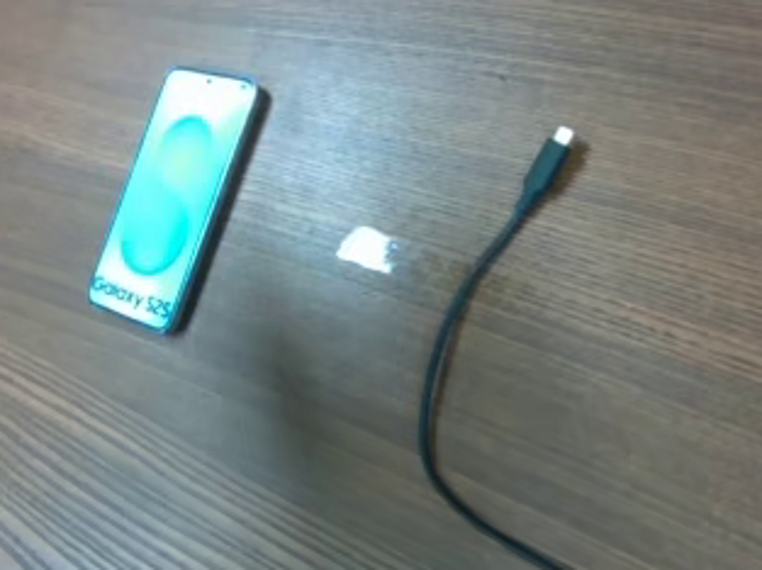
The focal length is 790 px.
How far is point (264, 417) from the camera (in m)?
0.400
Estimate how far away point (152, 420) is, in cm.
42.9
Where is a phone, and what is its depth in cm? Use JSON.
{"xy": [183, 176], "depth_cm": 43.5}
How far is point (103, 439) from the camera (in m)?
0.442
